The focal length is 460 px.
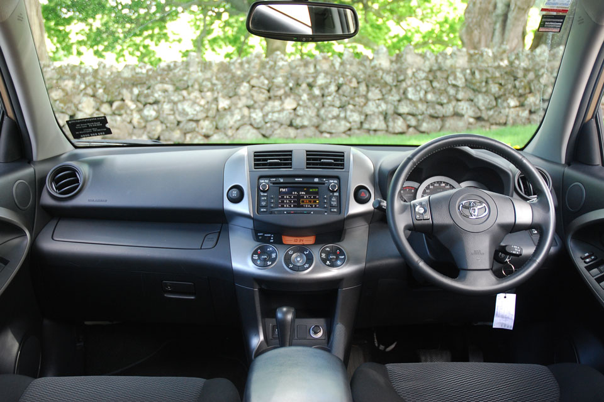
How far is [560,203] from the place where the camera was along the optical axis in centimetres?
230

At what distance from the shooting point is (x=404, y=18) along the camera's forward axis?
498cm

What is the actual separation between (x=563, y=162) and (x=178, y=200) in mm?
1955

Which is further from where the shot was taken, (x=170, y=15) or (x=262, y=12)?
(x=170, y=15)

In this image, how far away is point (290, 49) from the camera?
4.51m

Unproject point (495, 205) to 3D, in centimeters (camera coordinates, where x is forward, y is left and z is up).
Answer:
(179, -75, -2)

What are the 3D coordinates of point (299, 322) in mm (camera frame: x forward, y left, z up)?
(2371, 11, -624)

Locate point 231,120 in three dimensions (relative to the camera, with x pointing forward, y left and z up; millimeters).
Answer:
(5258, 797, 919)

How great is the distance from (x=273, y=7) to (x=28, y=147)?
1.45 m

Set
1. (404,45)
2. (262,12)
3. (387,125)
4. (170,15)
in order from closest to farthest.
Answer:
(262,12) < (170,15) < (387,125) < (404,45)

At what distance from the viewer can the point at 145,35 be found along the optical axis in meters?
2.91

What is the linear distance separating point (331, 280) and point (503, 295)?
76 centimetres

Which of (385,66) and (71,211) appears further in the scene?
(385,66)

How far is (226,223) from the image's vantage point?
238 centimetres

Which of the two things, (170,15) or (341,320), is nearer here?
(341,320)

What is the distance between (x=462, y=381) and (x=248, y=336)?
1108 millimetres

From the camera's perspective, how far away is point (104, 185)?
239cm

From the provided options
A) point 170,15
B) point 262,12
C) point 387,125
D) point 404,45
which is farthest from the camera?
point 404,45

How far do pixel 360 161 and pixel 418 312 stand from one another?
0.86 metres

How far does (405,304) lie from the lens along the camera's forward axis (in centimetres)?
241

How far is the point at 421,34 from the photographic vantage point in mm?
5328

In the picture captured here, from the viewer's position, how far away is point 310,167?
2.27 metres

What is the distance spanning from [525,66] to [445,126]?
3.25ft
